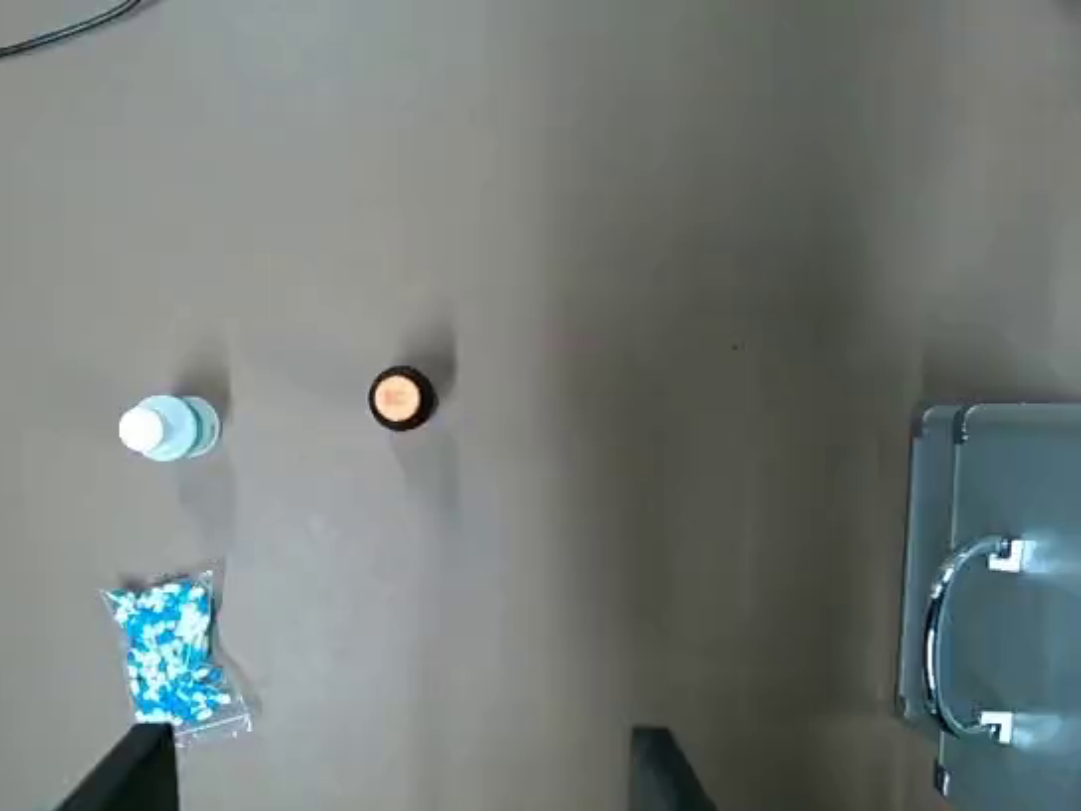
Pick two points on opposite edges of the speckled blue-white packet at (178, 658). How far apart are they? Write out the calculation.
Real size ≈ 13.1 cm
Edges: (158, 584), (200, 737)
Apparent size = √((200 - 158)² + (737 - 584)²) = 159 px
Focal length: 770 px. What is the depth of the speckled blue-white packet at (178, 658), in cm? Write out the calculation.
Depth = focal length × real size / apparent size = 770 × 13.1 / 159 = 63.4 cm
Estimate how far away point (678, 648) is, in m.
0.61
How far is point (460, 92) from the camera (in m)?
0.57
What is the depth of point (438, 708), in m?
0.62
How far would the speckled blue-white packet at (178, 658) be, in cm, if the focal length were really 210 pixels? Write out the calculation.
Depth = focal length × real size / apparent size = 210 × 13.1 / 159 = 17.3 cm
